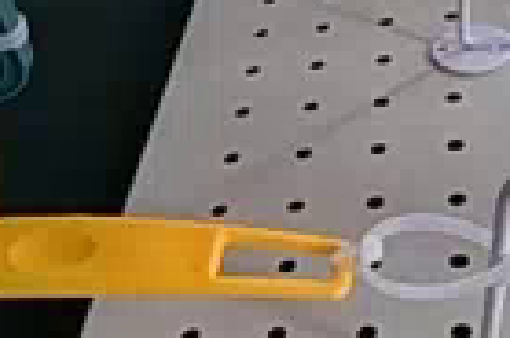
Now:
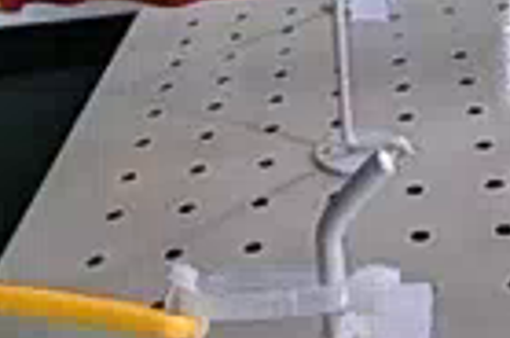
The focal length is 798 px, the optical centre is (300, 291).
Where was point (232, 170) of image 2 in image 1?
[351, 67]
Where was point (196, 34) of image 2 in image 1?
out of view
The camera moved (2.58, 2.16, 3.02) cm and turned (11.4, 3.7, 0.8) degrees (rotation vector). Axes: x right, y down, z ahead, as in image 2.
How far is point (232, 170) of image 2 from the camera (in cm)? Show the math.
In image 1: (351, 67)
Lens distortion: small
Without the rotation = (351, 67) rotated by (-11.4, -3.7, -0.8) degrees = (296, 231)
Disparity in x = 296 - 232 = 64 px
Pixels from centre = 296 - 300 = -4 px
Depth = (focal length * move right - pixels from centre * move ahead) / disparity = (798 * 2.58 - (-4) * 3.02) / 64 = (2058.84 - (-12.08)) / 64 = 2070.92 / 64 = 32.4 cm
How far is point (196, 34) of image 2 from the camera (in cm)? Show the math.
In image 1: out of view, so can't triangulate
Estimated depth ~ 44.4 cm
